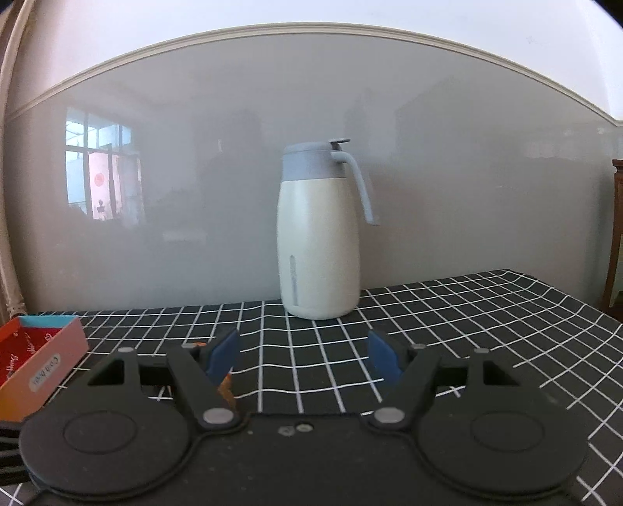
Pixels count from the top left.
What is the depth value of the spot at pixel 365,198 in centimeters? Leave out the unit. 36.7
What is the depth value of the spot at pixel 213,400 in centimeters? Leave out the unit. 6.1
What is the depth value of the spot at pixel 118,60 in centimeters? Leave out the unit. 39.7
